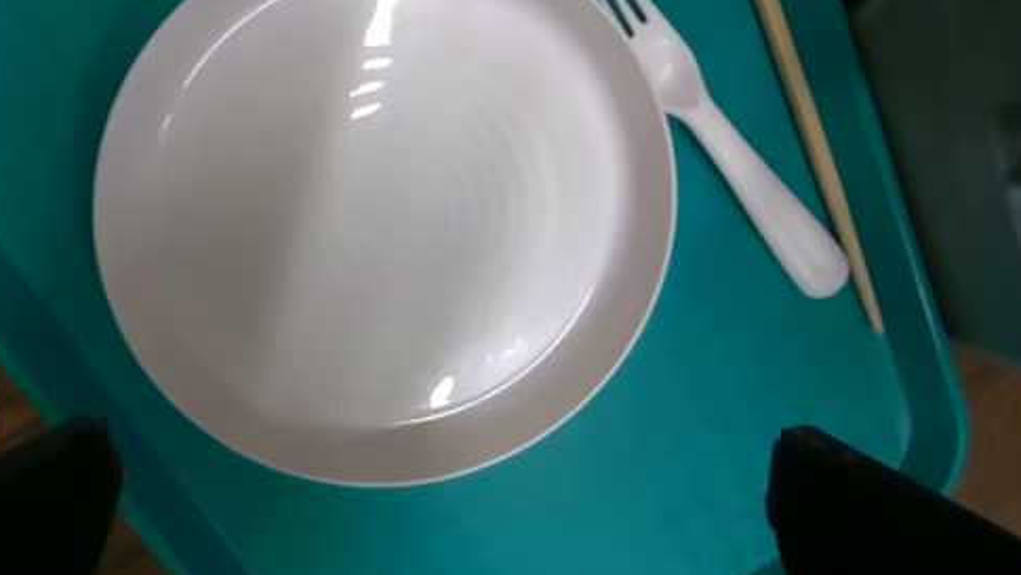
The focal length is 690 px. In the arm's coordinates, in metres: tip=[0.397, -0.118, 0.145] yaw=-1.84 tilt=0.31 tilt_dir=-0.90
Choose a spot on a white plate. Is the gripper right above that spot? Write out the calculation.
White plate: at (386, 209)
Spot straight below the gripper: (365, 220)
Error right in the picture ≈ 0.007 m
Error up in the picture ≈ 0.003 m
Picture right, in the arm's axes = (cos(yaw), sin(yaw)) = (cos(-1.84), sin(-1.84)) = (-0.266, -0.964)
Picture up, in the arm's axes = (-sin(yaw), cos(yaw)) = (0.964, -0.266)
Move = error right × picture right + error up × picture up = 0.007 × (-0.266, -0.964) + 0.003 × (0.964, -0.266) = (0.001, -0.008) m
Target = tip + move = (0.397, -0.118) + (0.001, -0.008) = (0.398, -0.126) m
Distance to move = √(0.001² + (-0.008)²) = 0.008 m
Lined up (within 0.02 m)? 0.008 < 0.02, so yes
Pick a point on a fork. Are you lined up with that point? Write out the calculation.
Fork: at (803, 245)
Spot straight below the gripper: (365, 220)
Error right in the picture ≈ 0.167 m
Error up in the picture ≈ -0.014 m
Picture right, in the arm's axes = (cos(yaw), sin(yaw)) = (cos(-1.84), sin(-1.84)) = (-0.266, -0.964)
Picture up, in the arm's axes = (-sin(yaw), cos(yaw)) = (0.964, -0.266)
Move = error right × picture right + error up × picture up = 0.167 × (-0.266, -0.964) + (-0.014) × (0.964, -0.266) = (-0.058, -0.157) m
Target = tip + move = (0.397, -0.118) + (-0.058, -0.157) = (0.339, -0.275) m
Distance to move = √((-0.058)² + (-0.157)²) = 0.167 m
Lined up (within 0.02 m)? 0.167 ≥ 0.02, so no
